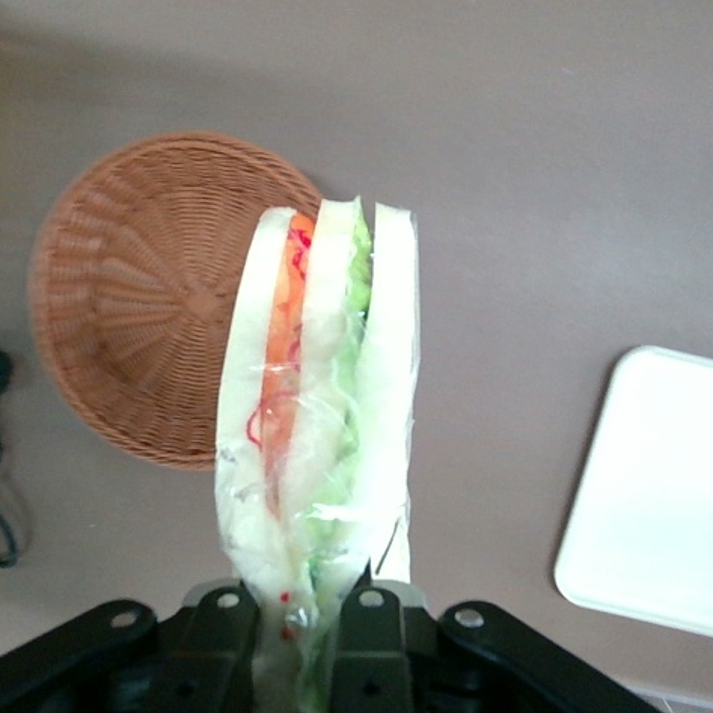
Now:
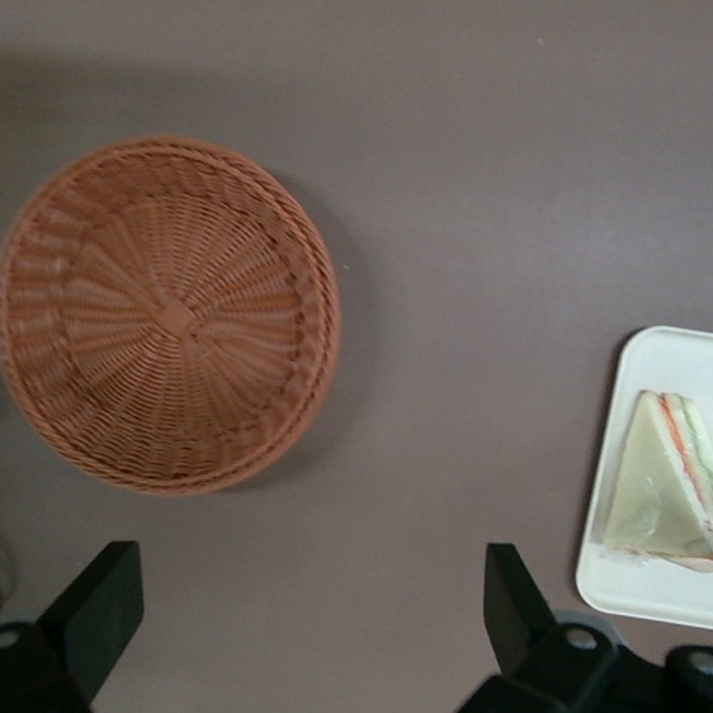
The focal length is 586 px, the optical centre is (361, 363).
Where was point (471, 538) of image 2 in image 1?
[463, 528]
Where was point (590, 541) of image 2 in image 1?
[569, 538]
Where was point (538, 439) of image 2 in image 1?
[532, 441]
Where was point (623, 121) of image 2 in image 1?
[636, 152]
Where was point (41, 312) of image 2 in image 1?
[75, 288]
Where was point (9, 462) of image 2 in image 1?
[33, 426]
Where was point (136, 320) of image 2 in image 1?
[164, 302]
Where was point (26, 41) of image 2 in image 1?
[77, 26]
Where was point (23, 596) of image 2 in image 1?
[37, 552]
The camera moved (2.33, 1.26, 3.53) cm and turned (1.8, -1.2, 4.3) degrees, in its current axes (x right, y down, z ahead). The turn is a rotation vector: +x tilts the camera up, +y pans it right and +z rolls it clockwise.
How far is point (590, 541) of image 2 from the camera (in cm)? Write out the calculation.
Same point in image 1: (569, 538)
Lens distortion: small
Without the rotation = (569, 538) rotated by (-1.8, 1.2, -4.3) degrees = (598, 543)
Shift in x = 598 - 590 = 8 px, too small to triangulate
Estimated depth ≈ 53.2 cm
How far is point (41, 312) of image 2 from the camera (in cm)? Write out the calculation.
Same point in image 1: (75, 288)
Lens distortion: small
Without the rotation = (75, 288) rotated by (-1.8, 1.2, -4.3) degrees = (87, 328)
Shift in x = 87 - 41 = 46 px
Pixels from centre = 87 - 361 = -274 px
Depth = (focal length * move right - pixels from centre * move ahead) / shift = (586 * 2.33 - (-274) * 3.53) / 46 = (1365.38 - (-967.22)) / 46 = 2332.6 / 46 = 50.7 cm
